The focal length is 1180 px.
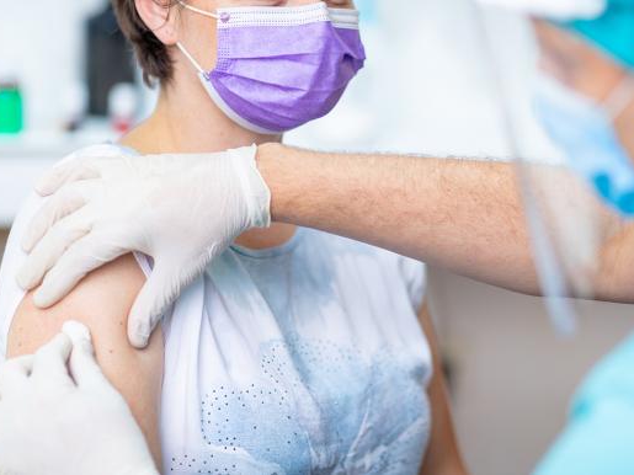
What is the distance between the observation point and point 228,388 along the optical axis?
1479 mm

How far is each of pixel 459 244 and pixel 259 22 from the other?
0.39 metres

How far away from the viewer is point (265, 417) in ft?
4.86

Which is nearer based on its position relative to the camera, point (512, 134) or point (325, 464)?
point (512, 134)

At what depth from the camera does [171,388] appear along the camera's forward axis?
1.46m

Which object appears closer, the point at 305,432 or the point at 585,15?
the point at 585,15

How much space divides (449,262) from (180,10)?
0.50m

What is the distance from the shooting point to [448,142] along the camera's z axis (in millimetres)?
2790

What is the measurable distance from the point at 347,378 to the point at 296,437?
0.44 feet

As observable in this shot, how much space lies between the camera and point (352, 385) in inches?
62.7

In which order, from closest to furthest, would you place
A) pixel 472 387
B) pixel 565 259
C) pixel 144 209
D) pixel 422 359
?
1. pixel 565 259
2. pixel 144 209
3. pixel 422 359
4. pixel 472 387

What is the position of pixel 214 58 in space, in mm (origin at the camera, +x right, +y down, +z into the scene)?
(-135, -236, 1565)

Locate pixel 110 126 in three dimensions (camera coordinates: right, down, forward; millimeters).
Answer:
(-508, -274, 2926)

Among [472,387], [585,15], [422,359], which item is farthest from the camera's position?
[472,387]

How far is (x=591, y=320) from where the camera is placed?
3.18 m

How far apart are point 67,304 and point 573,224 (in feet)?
2.11

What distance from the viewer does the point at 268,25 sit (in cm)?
155

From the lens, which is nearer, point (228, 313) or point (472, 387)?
point (228, 313)

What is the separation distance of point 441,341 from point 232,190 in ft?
6.08

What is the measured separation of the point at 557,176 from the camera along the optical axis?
46.2 inches

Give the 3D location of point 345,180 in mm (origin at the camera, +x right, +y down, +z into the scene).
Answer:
(36, -73, 1502)

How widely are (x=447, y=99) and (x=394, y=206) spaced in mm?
1442

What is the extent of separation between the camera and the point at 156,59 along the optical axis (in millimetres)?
1644
